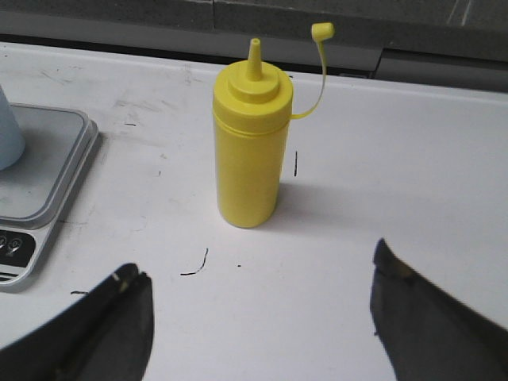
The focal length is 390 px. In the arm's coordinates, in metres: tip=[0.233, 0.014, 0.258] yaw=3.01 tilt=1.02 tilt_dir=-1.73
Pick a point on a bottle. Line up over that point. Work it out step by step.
Bottle: at (252, 91)
Where the gripper would land: below the picture
Error right in the picture ≈ 0.000 m
Error up in the picture ≈ 0.171 m
Picture right, in the arm's axes = (cos(yaw), sin(yaw)) = (cos(3.01), sin(3.01)) = (-0.991, 0.131)
Picture up, in the arm's axes = (-sin(yaw), cos(yaw)) = (-0.131, -0.991)
Move = error right × picture right + error up × picture up = 0.000 × (-0.991, 0.131) + 0.171 × (-0.131, -0.991) = (-0.022, -0.169) m
New position = tip + move = (0.233, 0.014) + (-0.022, -0.169) = (0.211, -0.155) m
Distance to move = √((-0.022)² + (-0.169)²) = 0.170 m
Lined up before moving (within 0.02 m)? 0.170 ≥ 0.02, so no
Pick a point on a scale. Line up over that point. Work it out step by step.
Scale: at (37, 186)
Where the gripper would land: below the picture
Error right in the picture ≈ -0.205 m
Error up in the picture ≈ 0.187 m
Picture right, in the arm's axes = (cos(yaw), sin(yaw)) = (cos(3.01), sin(3.01)) = (-0.991, 0.131)
Picture up, in the arm's axes = (-sin(yaw), cos(yaw)) = (-0.131, -0.991)
Move = error right × picture right + error up × picture up = -0.205 × (-0.991, 0.131) + 0.187 × (-0.131, -0.991) = (0.179, -0.212) m
New position = tip + move = (0.233, 0.014) + (0.179, -0.212) = (0.412, -0.198) m
Distance to move = √(0.179² + (-0.212)²) = 0.277 m
Lined up before moving (within 0.02 m)? 0.277 ≥ 0.02, so no
